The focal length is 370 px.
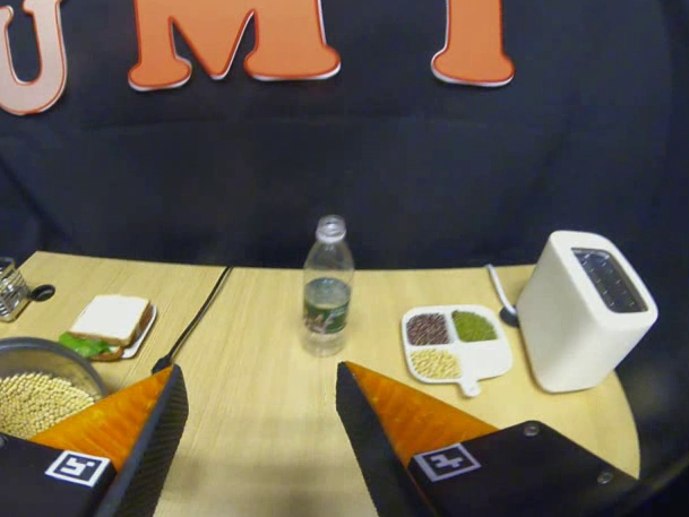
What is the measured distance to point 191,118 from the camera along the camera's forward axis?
534 mm

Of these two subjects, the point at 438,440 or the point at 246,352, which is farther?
the point at 246,352

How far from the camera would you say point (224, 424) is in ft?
1.207

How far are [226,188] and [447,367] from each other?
1.585 ft

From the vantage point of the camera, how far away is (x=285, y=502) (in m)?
0.290

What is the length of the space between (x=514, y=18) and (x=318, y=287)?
549mm

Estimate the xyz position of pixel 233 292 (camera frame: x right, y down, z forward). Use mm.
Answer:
(-177, 63, 583)

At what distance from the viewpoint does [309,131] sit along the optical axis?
0.559 metres

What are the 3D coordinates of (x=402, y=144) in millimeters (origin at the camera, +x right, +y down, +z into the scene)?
(101, -204, 573)

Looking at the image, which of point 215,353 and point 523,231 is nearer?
point 215,353

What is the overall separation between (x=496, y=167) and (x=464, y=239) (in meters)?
0.164

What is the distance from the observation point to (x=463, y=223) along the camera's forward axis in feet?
2.184

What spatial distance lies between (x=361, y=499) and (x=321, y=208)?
0.513 m

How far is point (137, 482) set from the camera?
0.204 feet

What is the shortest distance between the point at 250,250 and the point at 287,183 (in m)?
0.178

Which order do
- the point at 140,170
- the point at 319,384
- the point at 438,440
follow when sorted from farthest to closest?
the point at 140,170
the point at 319,384
the point at 438,440

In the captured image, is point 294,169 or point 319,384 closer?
point 319,384

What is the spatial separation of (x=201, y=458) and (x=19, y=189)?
2.509ft

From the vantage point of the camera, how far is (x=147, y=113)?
52.1 centimetres

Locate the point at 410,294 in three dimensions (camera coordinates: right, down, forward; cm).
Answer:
(10.8, 6.5, 59.5)

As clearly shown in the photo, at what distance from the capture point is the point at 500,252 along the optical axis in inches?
27.62

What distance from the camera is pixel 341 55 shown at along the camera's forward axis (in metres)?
0.484

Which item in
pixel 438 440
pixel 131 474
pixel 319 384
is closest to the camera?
pixel 131 474
